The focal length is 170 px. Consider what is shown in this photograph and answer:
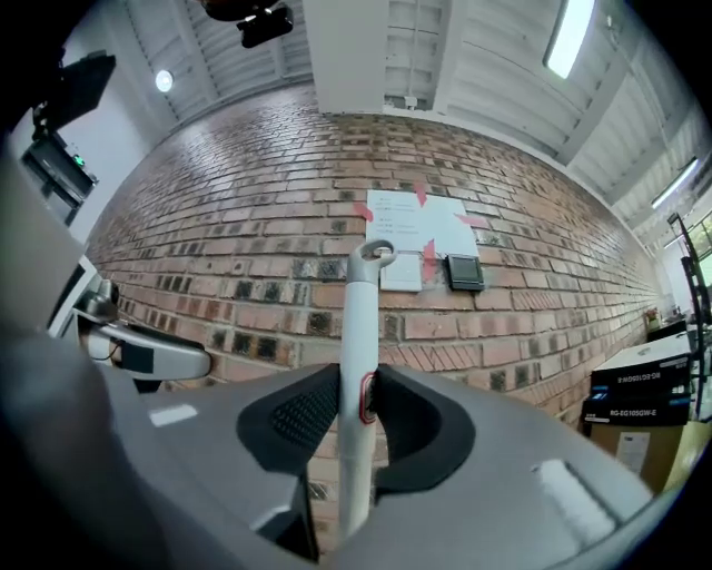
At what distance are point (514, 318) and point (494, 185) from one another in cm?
52.3

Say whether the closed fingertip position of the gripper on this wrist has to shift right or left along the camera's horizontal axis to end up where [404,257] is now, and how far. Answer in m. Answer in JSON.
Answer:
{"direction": "right", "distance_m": 0.109}

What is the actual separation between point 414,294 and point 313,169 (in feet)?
1.740

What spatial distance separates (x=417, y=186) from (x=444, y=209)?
4.62 inches

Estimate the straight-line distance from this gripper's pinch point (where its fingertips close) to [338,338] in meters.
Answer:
0.217

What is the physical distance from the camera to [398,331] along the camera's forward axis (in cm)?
31.8

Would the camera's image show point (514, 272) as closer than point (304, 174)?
Yes

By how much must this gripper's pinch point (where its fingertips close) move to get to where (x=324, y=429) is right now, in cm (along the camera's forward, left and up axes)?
(-2.5, 1.4, -3.6)

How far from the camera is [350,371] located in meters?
0.097

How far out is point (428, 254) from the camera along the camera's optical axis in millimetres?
378

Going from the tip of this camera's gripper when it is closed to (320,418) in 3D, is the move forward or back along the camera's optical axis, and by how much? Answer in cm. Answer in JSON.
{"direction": "back", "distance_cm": 2.9}

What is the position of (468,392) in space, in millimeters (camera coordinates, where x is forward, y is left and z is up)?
(59, -49, -49)

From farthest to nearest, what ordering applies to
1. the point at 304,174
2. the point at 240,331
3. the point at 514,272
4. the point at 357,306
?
the point at 304,174, the point at 514,272, the point at 240,331, the point at 357,306

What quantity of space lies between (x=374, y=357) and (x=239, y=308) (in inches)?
14.47

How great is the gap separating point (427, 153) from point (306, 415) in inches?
32.53

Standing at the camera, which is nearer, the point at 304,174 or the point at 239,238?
the point at 239,238

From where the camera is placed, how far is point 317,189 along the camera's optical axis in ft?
1.545

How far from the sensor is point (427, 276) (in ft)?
1.173

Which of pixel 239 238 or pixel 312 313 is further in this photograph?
pixel 239 238

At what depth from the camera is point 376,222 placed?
0.415 m

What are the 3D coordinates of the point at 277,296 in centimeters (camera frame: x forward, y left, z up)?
(34.6, 17.7, -3.2)

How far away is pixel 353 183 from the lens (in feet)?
1.567

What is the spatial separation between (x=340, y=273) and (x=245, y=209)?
1.298 feet

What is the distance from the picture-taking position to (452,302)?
0.335 metres

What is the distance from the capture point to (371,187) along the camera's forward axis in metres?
0.468

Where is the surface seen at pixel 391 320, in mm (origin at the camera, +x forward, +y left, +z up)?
(325, -64, -75)

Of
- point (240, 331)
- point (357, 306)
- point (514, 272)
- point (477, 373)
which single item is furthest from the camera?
point (514, 272)
